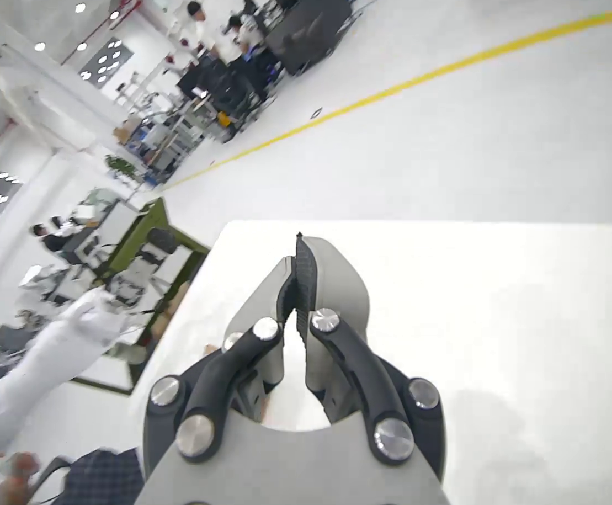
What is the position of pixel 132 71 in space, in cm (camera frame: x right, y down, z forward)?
(-347.9, -362.6, 496.0)

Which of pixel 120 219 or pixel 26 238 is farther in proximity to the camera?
pixel 26 238

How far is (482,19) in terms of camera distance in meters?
1.509

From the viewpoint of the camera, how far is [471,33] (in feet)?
4.951

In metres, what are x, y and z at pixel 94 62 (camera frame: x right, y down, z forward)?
(-4.108, -3.687, 4.678)

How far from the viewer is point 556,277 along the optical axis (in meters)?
0.226

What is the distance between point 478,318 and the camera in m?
0.256

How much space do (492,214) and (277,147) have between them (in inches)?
84.57

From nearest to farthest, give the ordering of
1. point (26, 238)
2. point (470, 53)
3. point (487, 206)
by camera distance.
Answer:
1. point (487, 206)
2. point (470, 53)
3. point (26, 238)

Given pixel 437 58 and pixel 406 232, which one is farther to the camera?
pixel 437 58

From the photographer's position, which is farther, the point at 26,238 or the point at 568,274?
the point at 26,238

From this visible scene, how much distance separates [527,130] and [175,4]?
22.265 ft

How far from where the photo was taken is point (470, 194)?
1.007m

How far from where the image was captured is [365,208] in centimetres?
135.2

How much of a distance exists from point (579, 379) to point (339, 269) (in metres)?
0.235

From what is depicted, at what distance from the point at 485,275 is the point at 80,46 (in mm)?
7301

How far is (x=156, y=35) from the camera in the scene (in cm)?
505.1

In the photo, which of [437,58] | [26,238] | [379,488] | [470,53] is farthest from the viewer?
[26,238]

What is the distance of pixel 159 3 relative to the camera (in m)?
4.773

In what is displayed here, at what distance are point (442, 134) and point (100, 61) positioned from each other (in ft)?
21.676

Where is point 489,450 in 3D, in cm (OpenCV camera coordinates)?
(15.1, 16.3, 20.2)

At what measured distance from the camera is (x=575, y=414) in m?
0.177

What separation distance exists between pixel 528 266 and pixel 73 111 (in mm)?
5929
